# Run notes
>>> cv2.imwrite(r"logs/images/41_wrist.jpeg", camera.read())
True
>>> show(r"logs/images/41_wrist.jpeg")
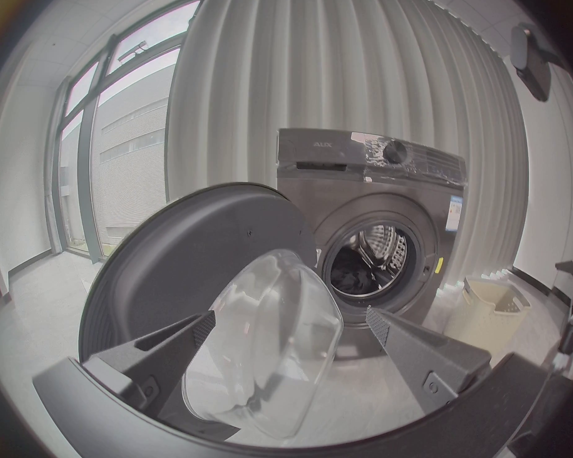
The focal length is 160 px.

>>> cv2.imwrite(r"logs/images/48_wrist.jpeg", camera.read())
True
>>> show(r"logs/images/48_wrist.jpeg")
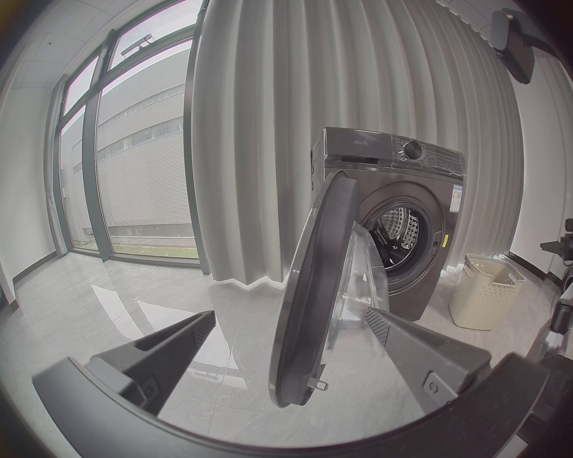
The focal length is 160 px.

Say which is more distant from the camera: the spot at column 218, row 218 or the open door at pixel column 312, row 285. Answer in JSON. {"value": "spot at column 218, row 218"}
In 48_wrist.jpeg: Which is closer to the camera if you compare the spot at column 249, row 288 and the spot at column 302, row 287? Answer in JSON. {"value": "spot at column 302, row 287"}
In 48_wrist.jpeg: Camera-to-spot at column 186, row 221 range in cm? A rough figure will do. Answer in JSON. {"value_cm": 114}
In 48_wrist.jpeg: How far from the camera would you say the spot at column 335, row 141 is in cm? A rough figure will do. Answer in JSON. {"value_cm": 42}
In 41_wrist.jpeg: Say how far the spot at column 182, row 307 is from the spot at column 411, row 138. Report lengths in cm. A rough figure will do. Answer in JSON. {"value_cm": 118}
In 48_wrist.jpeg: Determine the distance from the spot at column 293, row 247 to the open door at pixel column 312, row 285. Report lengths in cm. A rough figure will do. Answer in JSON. {"value_cm": 86}
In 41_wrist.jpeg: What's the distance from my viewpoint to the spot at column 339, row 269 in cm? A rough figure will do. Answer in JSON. {"value_cm": 62}
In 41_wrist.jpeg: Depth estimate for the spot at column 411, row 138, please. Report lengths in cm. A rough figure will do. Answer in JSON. {"value_cm": 72}
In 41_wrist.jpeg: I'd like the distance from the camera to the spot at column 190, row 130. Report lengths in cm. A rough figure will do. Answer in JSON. {"value_cm": 71}
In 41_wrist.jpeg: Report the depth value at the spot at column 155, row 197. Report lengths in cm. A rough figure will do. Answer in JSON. {"value_cm": 100}
